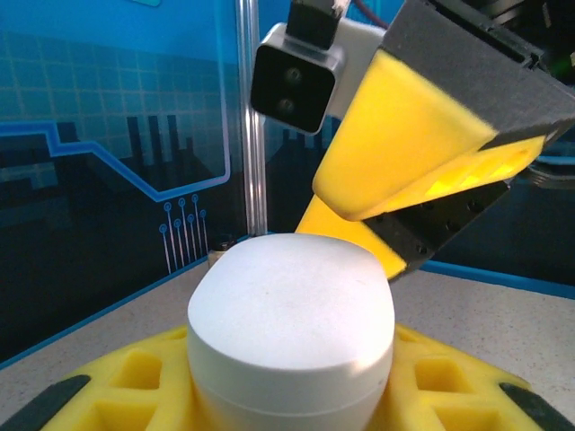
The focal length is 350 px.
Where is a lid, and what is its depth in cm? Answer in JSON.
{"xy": [292, 318], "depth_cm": 5.8}
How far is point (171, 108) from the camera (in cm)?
65.6
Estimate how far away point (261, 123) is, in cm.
83.8
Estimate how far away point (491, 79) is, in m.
0.084
